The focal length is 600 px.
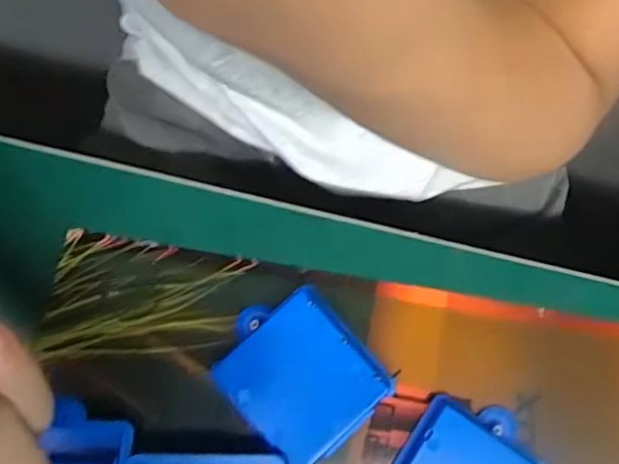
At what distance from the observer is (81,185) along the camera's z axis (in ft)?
1.110

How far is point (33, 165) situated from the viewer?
1.112 ft

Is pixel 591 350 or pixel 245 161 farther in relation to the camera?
pixel 245 161

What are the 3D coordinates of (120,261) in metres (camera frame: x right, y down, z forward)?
(-0.095, 0.015, 0.324)

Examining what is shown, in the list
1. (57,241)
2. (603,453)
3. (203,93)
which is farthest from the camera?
(203,93)

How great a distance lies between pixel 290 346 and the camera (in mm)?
297

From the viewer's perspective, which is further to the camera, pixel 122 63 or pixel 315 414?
pixel 122 63

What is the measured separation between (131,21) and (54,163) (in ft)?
0.500

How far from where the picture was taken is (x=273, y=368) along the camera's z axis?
0.295 metres

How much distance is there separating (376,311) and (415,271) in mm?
29

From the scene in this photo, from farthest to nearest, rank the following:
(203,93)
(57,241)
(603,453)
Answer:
(203,93) > (57,241) > (603,453)

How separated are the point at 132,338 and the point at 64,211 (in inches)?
3.03

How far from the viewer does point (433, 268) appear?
1.005 feet

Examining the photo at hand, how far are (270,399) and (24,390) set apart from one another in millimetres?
107

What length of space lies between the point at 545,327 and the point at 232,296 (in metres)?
0.162

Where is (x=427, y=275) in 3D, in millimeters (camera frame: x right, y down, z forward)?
(62, 22, 306)

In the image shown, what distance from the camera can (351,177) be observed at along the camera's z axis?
0.419 m

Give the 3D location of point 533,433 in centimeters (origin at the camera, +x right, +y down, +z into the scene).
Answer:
(11.0, 9.9, 28.6)

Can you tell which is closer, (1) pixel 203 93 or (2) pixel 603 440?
(2) pixel 603 440

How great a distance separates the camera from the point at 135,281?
1.062ft

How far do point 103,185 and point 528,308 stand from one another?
0.767 ft

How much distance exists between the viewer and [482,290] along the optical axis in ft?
0.995

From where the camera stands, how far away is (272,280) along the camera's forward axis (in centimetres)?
31.6
